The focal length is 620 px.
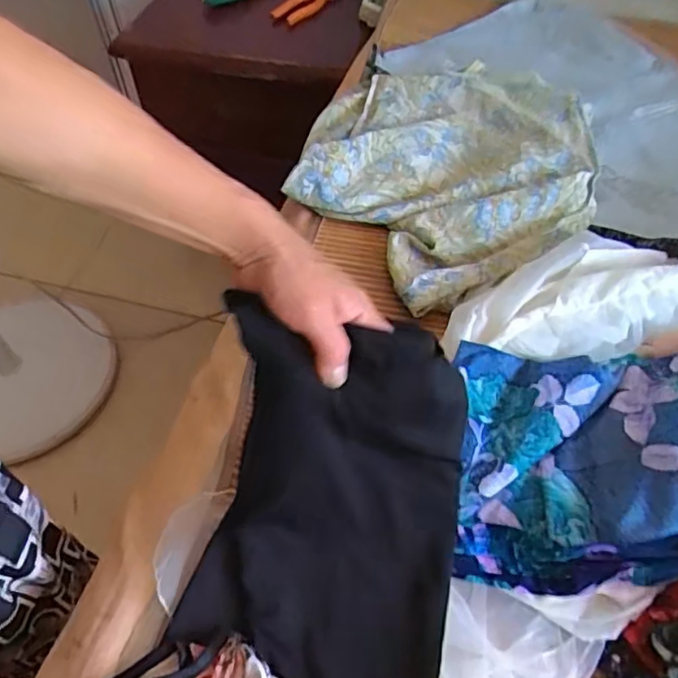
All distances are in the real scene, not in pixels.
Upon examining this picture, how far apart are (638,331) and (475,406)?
0.568 feet

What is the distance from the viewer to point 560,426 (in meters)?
0.512

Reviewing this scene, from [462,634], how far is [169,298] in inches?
39.52

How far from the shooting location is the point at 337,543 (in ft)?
1.461

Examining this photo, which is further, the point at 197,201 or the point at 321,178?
the point at 321,178

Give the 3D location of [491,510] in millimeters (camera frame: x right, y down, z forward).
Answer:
(121, 136, 491)

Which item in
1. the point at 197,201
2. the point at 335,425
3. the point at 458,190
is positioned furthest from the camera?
the point at 458,190

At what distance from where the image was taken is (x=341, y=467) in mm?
423

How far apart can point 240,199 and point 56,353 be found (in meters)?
0.960

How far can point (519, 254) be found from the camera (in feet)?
2.134

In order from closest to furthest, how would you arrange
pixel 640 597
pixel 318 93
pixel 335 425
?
1. pixel 335 425
2. pixel 640 597
3. pixel 318 93

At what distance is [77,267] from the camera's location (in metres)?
1.318

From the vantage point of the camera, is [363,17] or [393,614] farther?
[363,17]

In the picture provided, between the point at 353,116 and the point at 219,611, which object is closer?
the point at 219,611

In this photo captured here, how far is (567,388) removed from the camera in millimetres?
522

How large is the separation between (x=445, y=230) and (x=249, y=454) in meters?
0.353

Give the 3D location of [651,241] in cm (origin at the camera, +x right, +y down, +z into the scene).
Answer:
(31.4, -9.8, 62.3)

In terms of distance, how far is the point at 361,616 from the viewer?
1.488 ft

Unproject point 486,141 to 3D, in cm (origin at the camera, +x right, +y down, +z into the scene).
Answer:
(18.7, -25.1, 78.5)

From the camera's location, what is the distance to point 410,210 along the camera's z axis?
691mm

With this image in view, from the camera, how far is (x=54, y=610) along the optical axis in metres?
0.576

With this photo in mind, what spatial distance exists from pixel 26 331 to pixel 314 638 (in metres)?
0.967

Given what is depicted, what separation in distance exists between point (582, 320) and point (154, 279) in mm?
945
